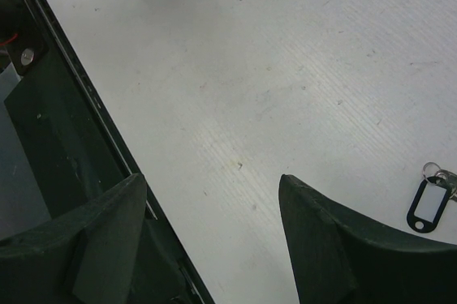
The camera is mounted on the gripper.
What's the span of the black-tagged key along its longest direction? 4.7 centimeters
